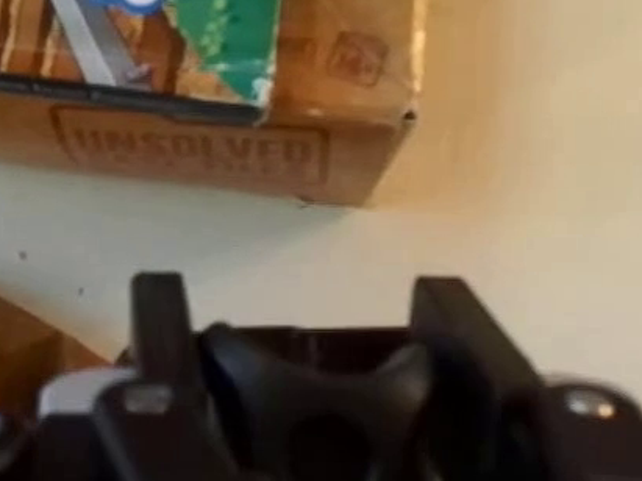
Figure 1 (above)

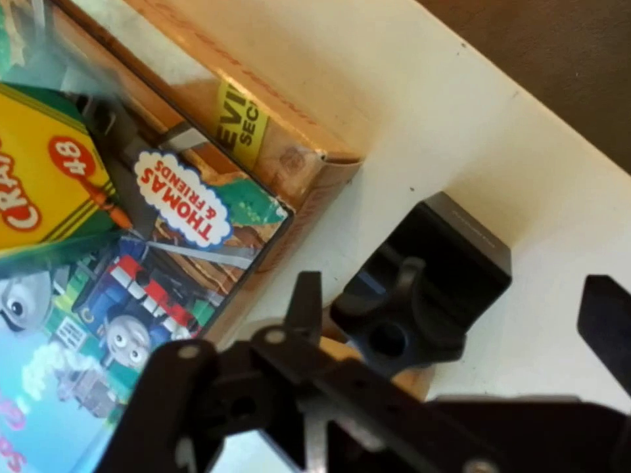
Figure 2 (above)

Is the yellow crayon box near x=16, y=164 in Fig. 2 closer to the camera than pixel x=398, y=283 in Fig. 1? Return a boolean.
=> true
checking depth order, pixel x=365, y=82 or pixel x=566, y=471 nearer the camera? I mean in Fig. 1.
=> pixel x=566, y=471
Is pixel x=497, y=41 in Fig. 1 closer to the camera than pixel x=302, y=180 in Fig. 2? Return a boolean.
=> false
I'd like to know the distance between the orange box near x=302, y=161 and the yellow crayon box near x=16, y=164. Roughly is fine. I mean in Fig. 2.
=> 112 millimeters
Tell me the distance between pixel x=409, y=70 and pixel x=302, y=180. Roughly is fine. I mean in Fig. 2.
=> 83 millimeters
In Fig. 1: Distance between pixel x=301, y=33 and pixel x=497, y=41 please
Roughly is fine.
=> 76 millimeters
